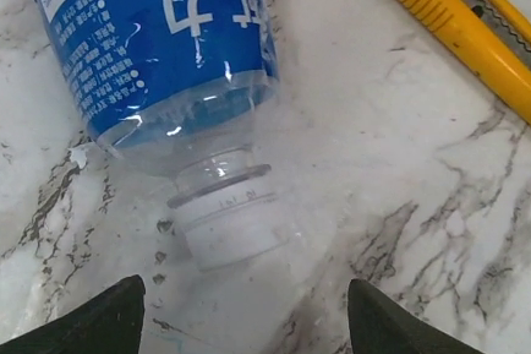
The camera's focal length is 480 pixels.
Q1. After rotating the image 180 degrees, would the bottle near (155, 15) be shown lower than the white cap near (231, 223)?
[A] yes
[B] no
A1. [A] yes

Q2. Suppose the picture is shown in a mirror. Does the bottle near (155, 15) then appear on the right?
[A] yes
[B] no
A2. [A] yes

